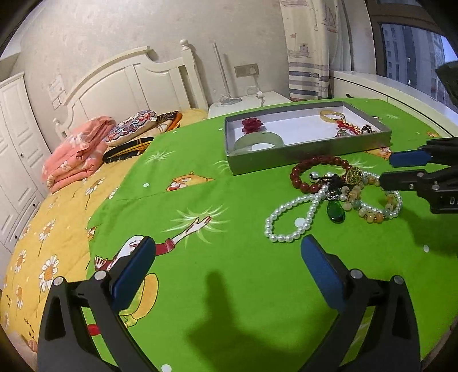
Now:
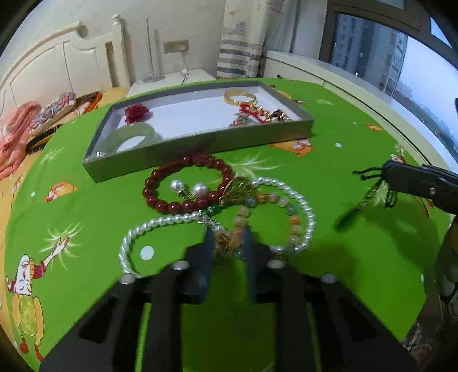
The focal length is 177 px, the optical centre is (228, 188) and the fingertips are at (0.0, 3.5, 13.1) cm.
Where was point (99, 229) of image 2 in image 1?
[247, 208]
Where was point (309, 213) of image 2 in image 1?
[398, 195]
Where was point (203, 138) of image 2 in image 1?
[326, 144]
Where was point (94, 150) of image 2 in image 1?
[230, 149]
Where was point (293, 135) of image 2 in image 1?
[379, 144]
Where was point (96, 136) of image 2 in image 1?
[226, 138]
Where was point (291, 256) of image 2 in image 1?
[388, 218]
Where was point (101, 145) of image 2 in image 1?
[233, 147]
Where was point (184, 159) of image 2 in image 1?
[313, 159]
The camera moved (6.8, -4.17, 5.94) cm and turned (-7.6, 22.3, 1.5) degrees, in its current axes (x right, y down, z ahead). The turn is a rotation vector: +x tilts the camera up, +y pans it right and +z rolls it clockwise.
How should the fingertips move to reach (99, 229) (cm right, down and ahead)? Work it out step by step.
Same point in image 1: (247, 208)
Lens distortion: too large to triangulate
Depth by eye ≈ 13.0 cm
Right of the camera ≈ -12.1 cm
Down from the camera ≈ 3.8 cm
Offset = (right, down, depth) - fingertips = (-12.1, 3.8, 13.0) - (0.0, 3.5, 13.1) = (-12.1, 0.3, -0.1) cm
Between the fingers? no
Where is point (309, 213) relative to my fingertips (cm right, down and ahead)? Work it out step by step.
Same point in image 1: (398, 195)
Lens distortion: significant, but it mostly cancels in the depth
Corrected for the turn = (398, 195) rotated by (7.6, -22.3, -1.5) degrees = (298, 170)
Disparity in y = 170 - 213 = -43 px
Pixels from centre = 170 - 188 = -18 px
Depth = (focal length · move down - pixels from centre · move ahead) / disparity = (177 · (-4.17) - (-18) · 5.94) / (-43) = (-738.09 - (-106.92)) / (-43) = -631.17 / (-43) = 14.7 cm
Right of the camera ≈ 7.3 cm
Down from the camera ≈ 2.3 cm
Offset = (right, down, depth) - fingertips = (7.3, 2.3, 14.7) - (0.0, 3.5, 13.1) = (7.3, -1.2, 1.6) cm
Between the fingers? no
